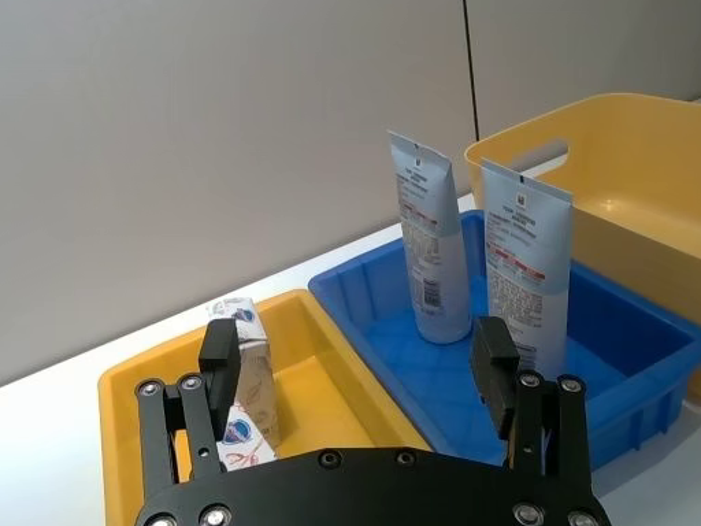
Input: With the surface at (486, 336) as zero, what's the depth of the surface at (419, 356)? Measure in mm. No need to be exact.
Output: Roughly 308mm
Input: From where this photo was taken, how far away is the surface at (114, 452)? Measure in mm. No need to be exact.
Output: Roughly 353mm
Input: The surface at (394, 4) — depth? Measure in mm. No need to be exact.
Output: Roughly 539mm
